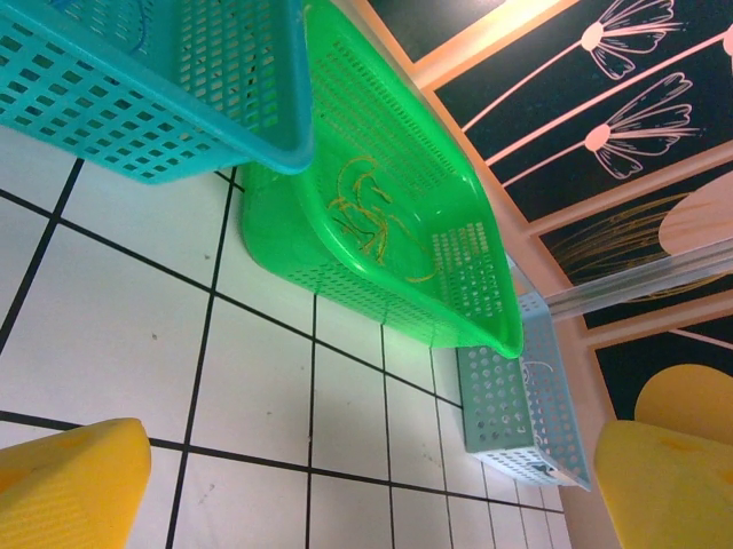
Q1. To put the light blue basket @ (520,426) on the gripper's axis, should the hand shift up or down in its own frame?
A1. Move down.

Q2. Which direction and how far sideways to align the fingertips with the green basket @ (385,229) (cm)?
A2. My estimate is 2.0 cm right.

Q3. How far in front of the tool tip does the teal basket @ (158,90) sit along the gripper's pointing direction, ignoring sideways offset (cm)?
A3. Around 12.5 cm forward.

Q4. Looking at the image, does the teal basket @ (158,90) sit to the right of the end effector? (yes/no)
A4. no

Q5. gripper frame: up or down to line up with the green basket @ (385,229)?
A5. You'd move down.

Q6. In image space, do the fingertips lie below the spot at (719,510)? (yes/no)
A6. No.

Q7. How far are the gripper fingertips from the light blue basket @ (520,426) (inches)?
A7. It measures 17.5 in.

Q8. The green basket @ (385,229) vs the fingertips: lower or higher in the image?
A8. In the image, the green basket @ (385,229) appears higher than the fingertips.

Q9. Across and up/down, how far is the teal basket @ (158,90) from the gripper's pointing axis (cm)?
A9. Go 8.5 cm left and 5.9 cm up.

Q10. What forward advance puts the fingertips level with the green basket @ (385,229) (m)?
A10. 0.420 m forward.

